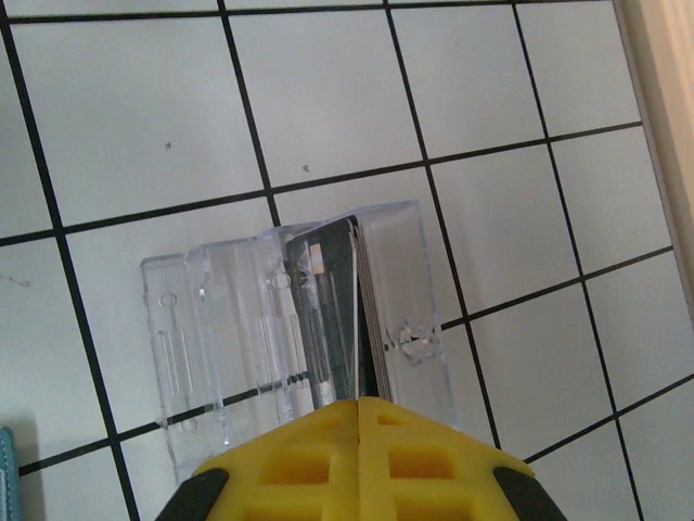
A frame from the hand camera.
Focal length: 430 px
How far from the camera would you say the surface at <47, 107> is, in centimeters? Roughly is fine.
about 20 centimeters
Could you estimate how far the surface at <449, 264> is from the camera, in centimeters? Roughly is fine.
about 26 centimeters
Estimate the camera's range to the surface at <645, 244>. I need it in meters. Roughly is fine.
about 0.32 meters
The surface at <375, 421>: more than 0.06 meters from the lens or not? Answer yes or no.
yes
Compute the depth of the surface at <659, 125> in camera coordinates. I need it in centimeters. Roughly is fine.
about 34 centimeters
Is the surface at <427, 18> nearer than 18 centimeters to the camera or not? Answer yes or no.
no
